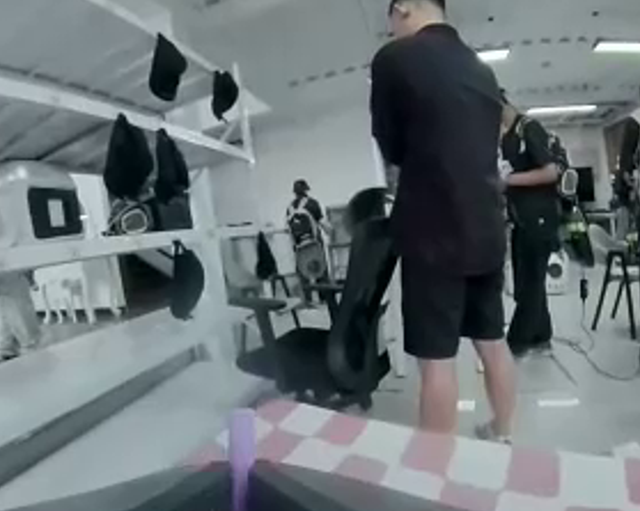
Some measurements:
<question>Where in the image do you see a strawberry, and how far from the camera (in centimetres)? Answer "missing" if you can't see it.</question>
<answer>missing</answer>
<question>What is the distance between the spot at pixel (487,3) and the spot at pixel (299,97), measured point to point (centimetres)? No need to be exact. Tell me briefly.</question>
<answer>Approximately 273cm.</answer>
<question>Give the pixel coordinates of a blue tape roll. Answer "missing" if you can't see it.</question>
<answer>missing</answer>
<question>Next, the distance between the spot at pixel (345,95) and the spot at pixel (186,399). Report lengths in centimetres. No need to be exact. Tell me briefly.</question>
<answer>approx 467cm</answer>
